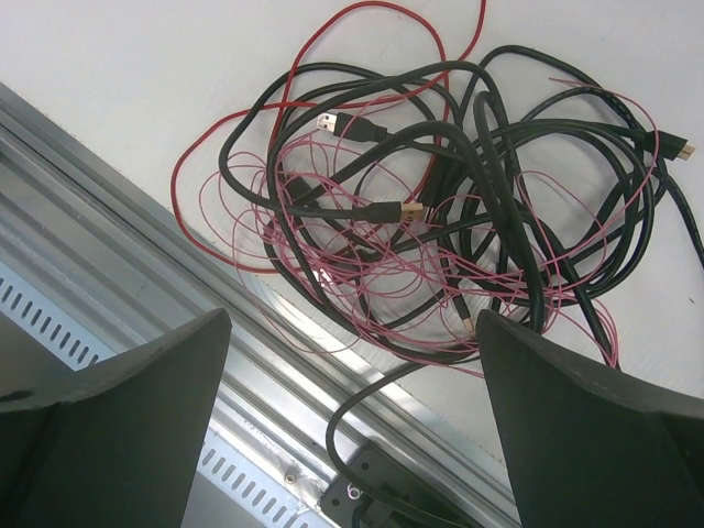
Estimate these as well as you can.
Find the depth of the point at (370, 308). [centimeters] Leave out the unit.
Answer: 33.4
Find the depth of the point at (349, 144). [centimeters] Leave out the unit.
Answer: 32.7
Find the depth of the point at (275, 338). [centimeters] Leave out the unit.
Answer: 35.1
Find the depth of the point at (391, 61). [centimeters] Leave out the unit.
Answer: 31.8
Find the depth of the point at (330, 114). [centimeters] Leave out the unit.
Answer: 30.7
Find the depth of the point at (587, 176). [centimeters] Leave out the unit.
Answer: 30.6
